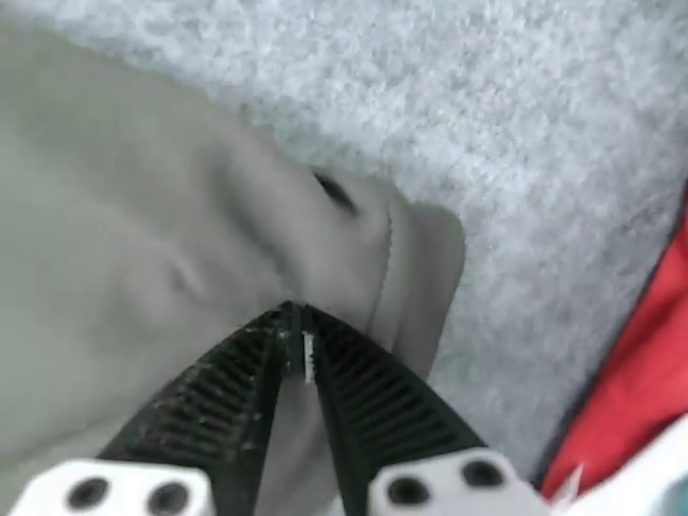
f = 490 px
Estimate, in the real 3D scene, the distance from point <100, 195> to point <26, 328>. Measure in centimetres. A rough figure will do.
Answer:
4 centimeters
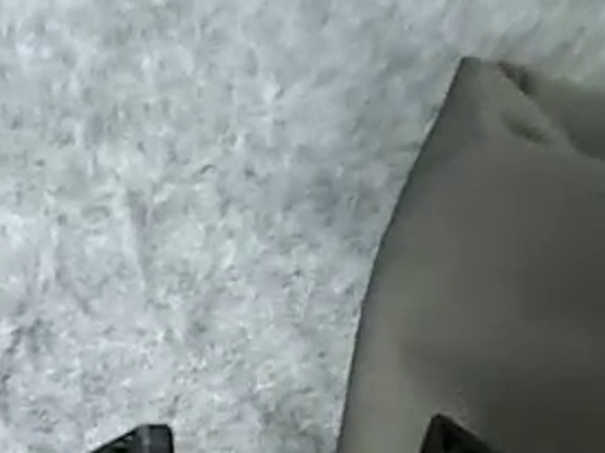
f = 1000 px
Estimate, in the real 3D scene, the distance from point <221, 451> to point <97, 3>. Measure in centimetres. A rough figure will do.
Answer:
8 centimeters
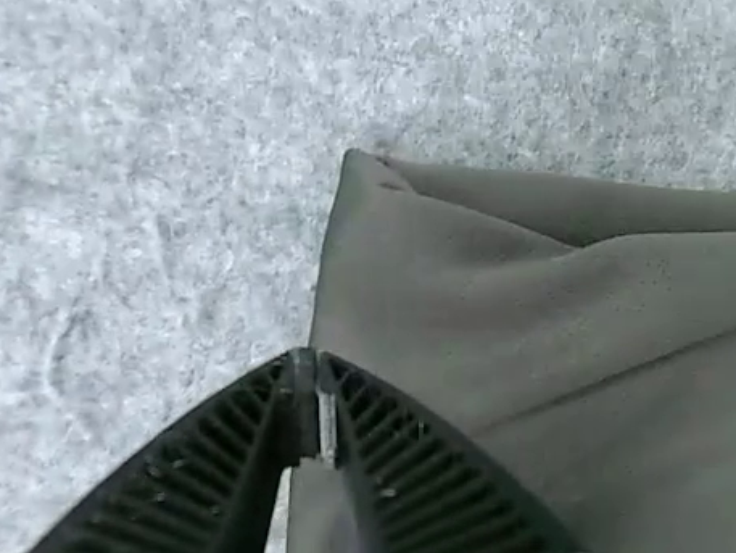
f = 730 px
Estimate, in the real 3D scene, the distance from point <73, 542> to point <488, 315>. Measure in centimetres. A rough figure will do.
Answer:
11 centimeters
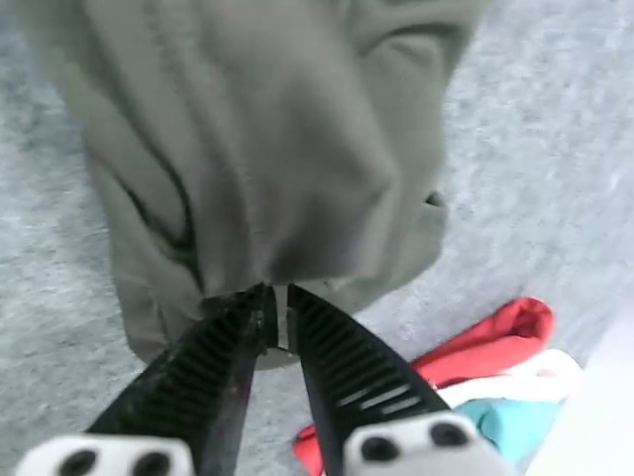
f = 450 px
Estimate, in the real 3D scene, the distance from point <41, 345> to point <15, 127>. Measure in centimetres. A rough figure will do.
Answer:
7 centimeters
